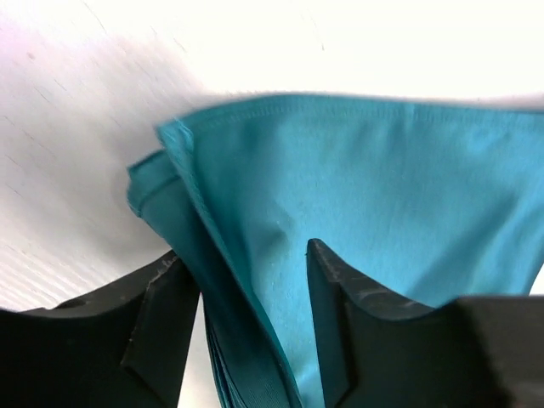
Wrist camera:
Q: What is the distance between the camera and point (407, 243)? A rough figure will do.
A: Looks like 7 in.
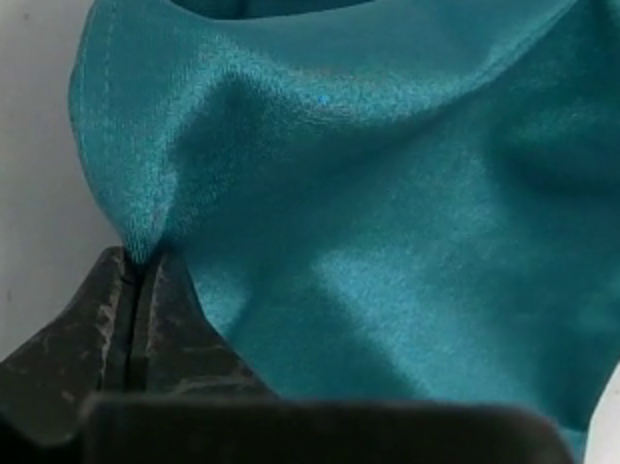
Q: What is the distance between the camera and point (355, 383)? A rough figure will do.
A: Looks like 10 in.
